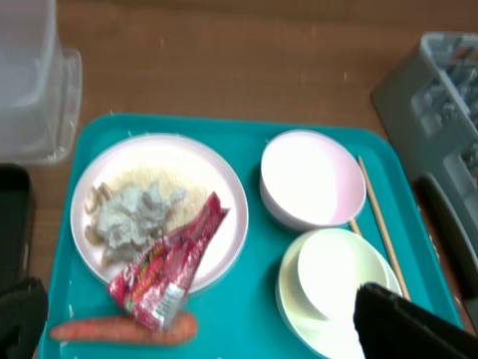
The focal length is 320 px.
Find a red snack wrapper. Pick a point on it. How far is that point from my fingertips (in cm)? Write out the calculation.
Where the fingertips would meet: at (199, 295), depth ≈ 9.5 cm
Red snack wrapper: at (148, 288), depth ≈ 28.7 cm
Forward = object depth - fingertip depth = 28.7 - 9.5 = 19.2 cm
Right of the fingertips ≈ -4.7 cm
Down from the fingertips ≈ 6.2 cm
Straight-line distance = √(forward² + right² + down²) = √(19.2² + (-4.7)² + 6.2²) = 20.7 cm
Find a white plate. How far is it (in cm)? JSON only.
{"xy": [173, 153], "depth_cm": 38.5}
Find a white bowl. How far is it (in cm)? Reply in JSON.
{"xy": [339, 264], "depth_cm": 26.6}
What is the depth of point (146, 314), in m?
0.277
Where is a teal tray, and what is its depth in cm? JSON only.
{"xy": [244, 332], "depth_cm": 31.4}
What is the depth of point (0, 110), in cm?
29.0
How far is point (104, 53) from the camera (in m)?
0.474
